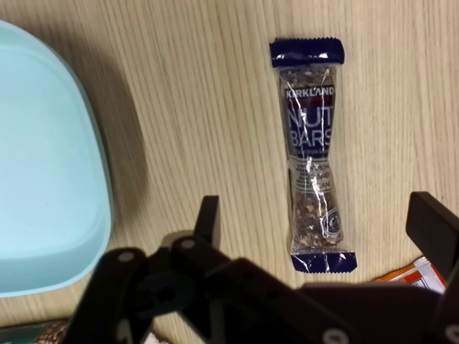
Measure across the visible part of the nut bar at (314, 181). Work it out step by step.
True span ≈ 16.3 cm
Edges: (306, 38), (320, 273)
Span in pixels = √((320 − 306)² + (273 − 38)²) = 235 px
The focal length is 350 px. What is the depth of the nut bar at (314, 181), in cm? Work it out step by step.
Distance from the camera = focal length × true span / span in pixels = 350 × 16.3 / 235 = 24.3 cm
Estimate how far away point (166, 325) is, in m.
0.294
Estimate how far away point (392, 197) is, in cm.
25.9
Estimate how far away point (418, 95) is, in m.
0.237
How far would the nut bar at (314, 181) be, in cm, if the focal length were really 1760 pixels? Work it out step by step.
Distance from the camera = focal length × true span / span in pixels = 1760 × 16.3 / 235 = 122.1 cm
